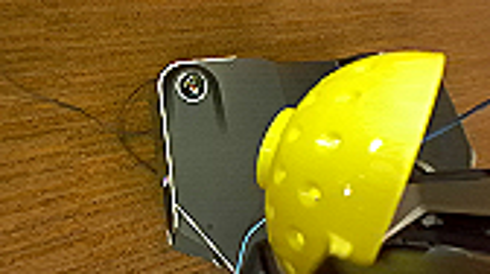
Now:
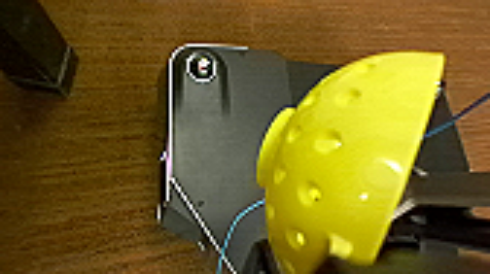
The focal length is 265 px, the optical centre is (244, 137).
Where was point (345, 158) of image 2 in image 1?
on the gripper
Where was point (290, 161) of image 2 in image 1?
on the gripper
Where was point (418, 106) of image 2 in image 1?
on the gripper
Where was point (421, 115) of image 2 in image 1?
on the gripper
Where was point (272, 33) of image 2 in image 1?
out of view
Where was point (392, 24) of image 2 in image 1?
out of view
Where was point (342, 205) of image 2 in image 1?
on the gripper
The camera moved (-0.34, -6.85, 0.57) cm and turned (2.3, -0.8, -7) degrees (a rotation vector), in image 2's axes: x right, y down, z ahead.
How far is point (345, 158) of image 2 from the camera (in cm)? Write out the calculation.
In image 1: it moves with the camera, so can't triangulate
Depth ≈ 8.2 cm
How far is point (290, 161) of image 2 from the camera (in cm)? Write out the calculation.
In image 1: it moves with the camera, so can't triangulate
Depth ≈ 9.9 cm
